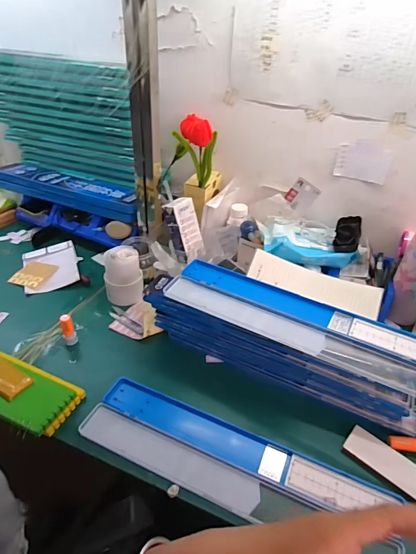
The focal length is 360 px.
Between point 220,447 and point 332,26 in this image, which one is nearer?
point 220,447

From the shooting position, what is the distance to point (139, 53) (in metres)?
0.63

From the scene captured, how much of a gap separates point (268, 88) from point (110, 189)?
1.372ft

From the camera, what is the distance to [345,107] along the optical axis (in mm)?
678

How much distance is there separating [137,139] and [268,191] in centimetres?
29.9

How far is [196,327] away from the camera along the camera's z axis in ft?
2.05

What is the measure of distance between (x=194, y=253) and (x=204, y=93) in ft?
1.11

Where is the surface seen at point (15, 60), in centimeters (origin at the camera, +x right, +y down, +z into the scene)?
(-46.0, -51.6, 88.7)

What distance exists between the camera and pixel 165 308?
0.64 metres

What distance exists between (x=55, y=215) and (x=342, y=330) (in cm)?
74.3

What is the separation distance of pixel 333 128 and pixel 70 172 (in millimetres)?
657

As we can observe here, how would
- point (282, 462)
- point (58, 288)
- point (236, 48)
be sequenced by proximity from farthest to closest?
point (58, 288) > point (236, 48) > point (282, 462)

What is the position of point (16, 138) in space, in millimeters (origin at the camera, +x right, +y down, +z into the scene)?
(-517, -374, 1002)

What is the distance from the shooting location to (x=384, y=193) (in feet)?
2.38

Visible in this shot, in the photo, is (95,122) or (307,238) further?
(95,122)

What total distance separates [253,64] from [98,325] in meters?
0.59

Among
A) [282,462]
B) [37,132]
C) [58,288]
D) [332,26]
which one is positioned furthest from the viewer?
[37,132]

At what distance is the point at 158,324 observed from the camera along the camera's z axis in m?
0.68

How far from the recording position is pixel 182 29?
2.396 ft

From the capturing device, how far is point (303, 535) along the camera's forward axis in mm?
251

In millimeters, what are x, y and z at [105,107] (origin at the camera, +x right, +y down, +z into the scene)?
(-226, -374, 814)

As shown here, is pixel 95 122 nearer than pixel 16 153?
Yes

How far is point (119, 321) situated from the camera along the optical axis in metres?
0.71
